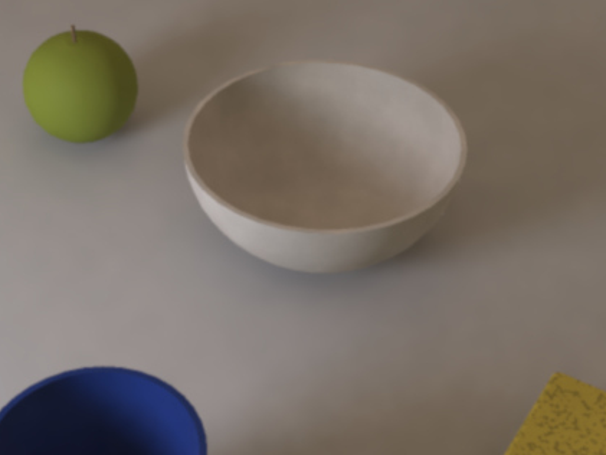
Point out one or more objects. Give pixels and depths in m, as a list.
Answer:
- bowl (324, 163): 0.673 m

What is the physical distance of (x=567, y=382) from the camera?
0.524 m

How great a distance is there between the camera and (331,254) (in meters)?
0.564

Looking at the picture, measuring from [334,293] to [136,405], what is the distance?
167 mm

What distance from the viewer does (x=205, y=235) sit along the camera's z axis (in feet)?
2.093

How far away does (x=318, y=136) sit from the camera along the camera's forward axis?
0.674 meters

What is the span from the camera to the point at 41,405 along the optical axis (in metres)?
0.458

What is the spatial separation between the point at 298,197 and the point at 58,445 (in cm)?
23.5

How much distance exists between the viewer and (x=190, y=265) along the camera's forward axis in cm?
62.0

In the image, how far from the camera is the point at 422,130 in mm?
648

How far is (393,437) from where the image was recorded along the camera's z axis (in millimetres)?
537

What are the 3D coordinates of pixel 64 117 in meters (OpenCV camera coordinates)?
(-0.136, -0.063, 0.661)

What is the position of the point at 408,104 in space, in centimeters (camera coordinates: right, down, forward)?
(5.8, -6.8, 65.3)
